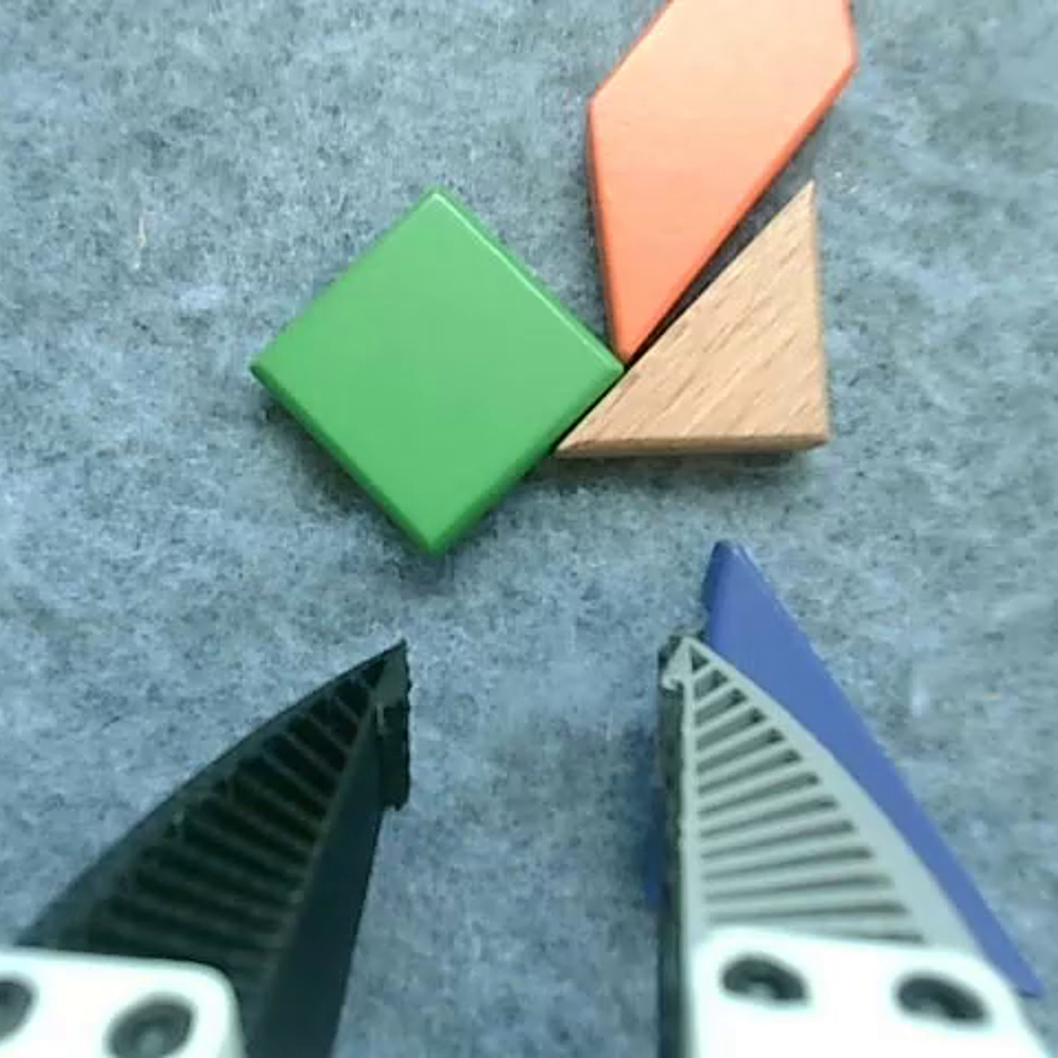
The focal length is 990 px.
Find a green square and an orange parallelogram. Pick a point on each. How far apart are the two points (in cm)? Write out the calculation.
Green square: pixel (433, 369), depth ~ 12.8 cm
Orange parallelogram: pixel (702, 115), depth ~ 13.0 cm
Offset across the image ~ 4.8 cm
Depth offset = 13.0 - 12.8 = 0.2 cm
Straight-line distance = sqrt(offset across the image**2 + depth offset**2) = sqrt(4.8**2 + 0.2**2) = 4.8 cm
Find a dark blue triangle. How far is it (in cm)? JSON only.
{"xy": [750, 629], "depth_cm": 12.4}
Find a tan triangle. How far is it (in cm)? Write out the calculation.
Location: (730, 380)
Edge pixels: (682, 316), (815, 444)
Apparent size = sqrt((815 - 682)**2 + (444 - 316)**2) = 185 px
Actual size ~ 2.4 cm
Distance from the camera = focal length * actual size / apparent size = 990 * 2.4 / 185 = 12.8 cm
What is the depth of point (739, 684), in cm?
11.0
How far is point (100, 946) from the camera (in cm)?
7.9
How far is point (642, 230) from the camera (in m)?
0.129
